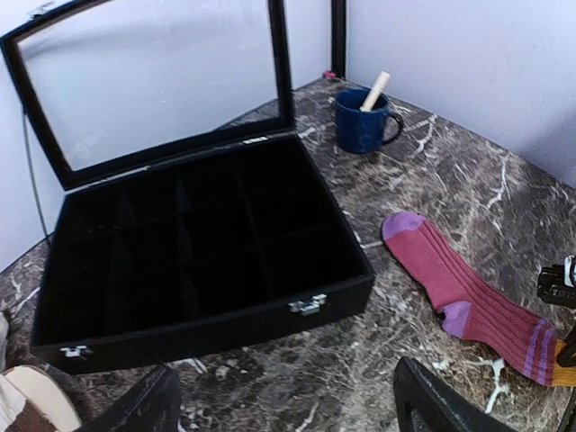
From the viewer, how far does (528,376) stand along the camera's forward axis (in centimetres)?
22.5

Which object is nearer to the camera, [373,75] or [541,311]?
[541,311]

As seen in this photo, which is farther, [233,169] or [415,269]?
[233,169]

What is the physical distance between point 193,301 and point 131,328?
0.271ft

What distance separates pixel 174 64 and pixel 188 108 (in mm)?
66

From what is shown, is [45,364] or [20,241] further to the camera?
[20,241]

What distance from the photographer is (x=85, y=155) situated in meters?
0.377

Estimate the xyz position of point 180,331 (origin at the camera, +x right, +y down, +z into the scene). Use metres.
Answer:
(-0.085, 0.097, 0.241)

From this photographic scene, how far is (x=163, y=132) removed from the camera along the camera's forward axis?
40.1 cm

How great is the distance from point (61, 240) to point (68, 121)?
0.524 ft

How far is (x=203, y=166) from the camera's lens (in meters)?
0.403

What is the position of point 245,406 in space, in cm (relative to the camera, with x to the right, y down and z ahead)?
(-3.3, 17.9, 25.5)

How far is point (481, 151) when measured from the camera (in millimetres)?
485

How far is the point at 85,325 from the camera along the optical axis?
0.304 metres

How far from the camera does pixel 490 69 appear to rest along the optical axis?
0.484 metres

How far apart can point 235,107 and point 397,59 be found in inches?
18.92

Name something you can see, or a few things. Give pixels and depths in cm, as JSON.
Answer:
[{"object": "cream sock", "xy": [45, 390], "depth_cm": 23.9}]

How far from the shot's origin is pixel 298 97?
654mm
